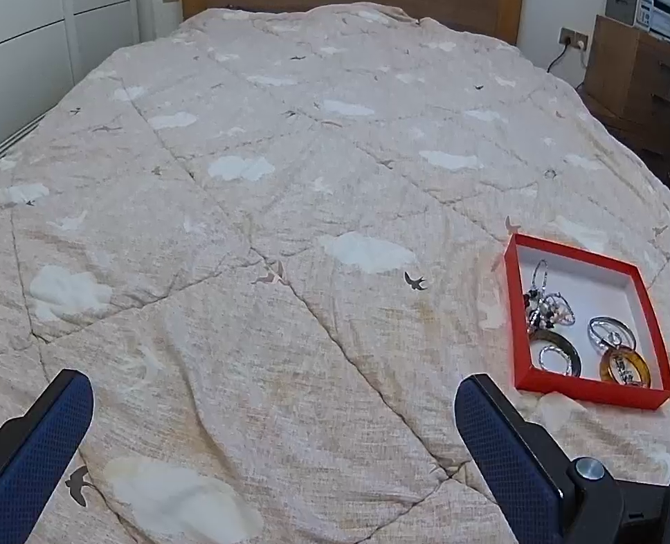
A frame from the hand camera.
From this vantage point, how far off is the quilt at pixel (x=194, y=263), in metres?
0.456 metres

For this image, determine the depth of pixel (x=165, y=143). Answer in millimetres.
692 millimetres

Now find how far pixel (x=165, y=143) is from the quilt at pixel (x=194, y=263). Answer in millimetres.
354 millimetres

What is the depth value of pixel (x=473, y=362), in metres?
0.396 metres

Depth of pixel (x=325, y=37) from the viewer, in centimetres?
127.6 centimetres

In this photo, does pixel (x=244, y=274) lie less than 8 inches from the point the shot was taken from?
no

